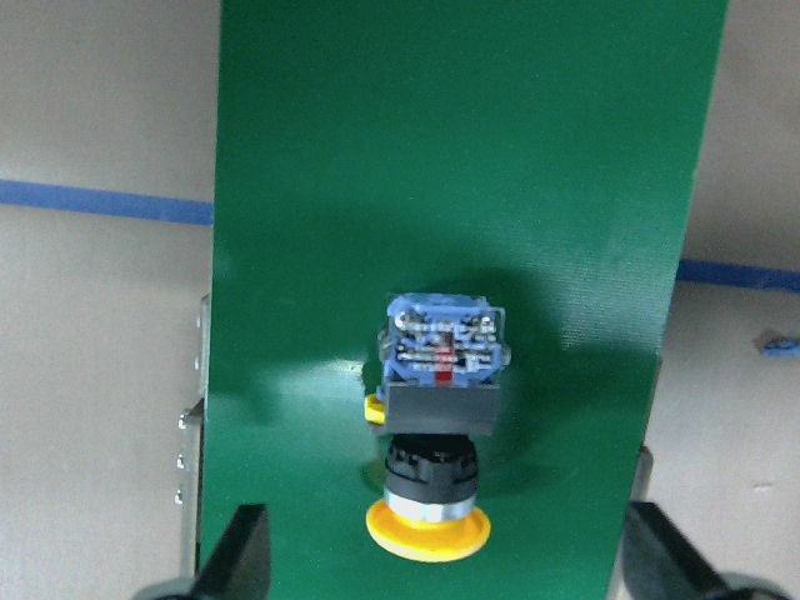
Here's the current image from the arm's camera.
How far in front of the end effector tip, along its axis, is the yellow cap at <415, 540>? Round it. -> Estimated 1 cm.
